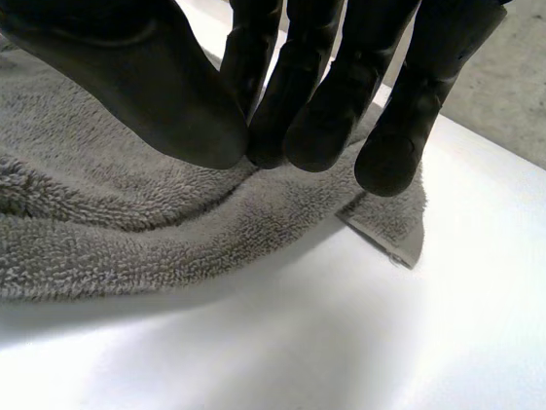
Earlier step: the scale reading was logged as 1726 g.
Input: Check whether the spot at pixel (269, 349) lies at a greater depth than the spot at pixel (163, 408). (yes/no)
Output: Yes.
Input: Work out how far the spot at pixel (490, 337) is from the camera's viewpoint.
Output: Approximately 22.0 centimeters.
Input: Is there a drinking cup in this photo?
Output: No, there is no drinking cup in view.
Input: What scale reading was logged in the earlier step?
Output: The logged scale reading was 1726 g.
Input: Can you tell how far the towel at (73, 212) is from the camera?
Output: Approximately 18.0 centimeters.
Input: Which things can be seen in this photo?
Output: A black robotic hand, a grey towel, a white surface and a patch of speckled grey background are in view.
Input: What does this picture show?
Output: The black fingers of a robotic hand are over a grey fluffy towel lying on a smooth white surface.
